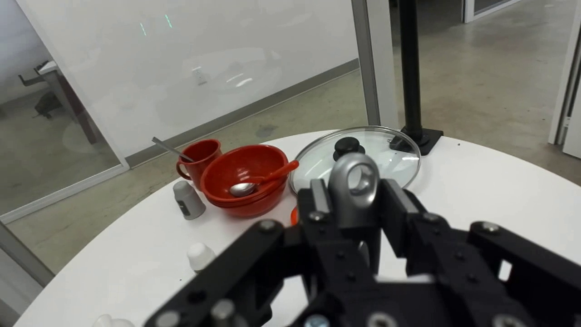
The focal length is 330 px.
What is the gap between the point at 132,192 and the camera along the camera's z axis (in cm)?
243.5

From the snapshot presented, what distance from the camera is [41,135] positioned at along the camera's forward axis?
235.4cm

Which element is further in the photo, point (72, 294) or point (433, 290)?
point (72, 294)

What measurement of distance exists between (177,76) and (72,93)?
709mm

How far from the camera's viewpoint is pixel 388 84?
1.026 meters

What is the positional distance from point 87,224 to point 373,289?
2.580 meters

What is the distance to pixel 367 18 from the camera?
2.975 ft

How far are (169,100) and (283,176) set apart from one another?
7.363 feet

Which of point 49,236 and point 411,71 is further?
point 49,236

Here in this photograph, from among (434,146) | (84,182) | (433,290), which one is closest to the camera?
(433,290)

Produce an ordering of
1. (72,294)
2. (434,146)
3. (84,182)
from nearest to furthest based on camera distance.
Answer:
1. (72,294)
2. (434,146)
3. (84,182)

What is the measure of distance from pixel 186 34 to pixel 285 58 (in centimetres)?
82.1

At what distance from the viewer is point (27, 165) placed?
2401 millimetres

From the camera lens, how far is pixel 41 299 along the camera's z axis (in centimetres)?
59.2

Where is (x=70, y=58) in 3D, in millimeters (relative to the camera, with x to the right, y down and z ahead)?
(-1434, -686, 2179)

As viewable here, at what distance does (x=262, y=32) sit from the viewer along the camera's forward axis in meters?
2.632

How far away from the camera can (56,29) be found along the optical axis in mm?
2075

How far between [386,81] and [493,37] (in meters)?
2.963

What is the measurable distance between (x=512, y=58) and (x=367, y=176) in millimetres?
3288

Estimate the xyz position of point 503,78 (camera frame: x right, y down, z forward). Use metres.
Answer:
(1.625, -0.648, 2.541)

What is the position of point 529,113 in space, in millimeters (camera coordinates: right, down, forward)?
(1507, -316, 2102)

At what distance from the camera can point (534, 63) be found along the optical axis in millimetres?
2600

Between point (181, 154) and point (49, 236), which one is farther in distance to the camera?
point (49, 236)
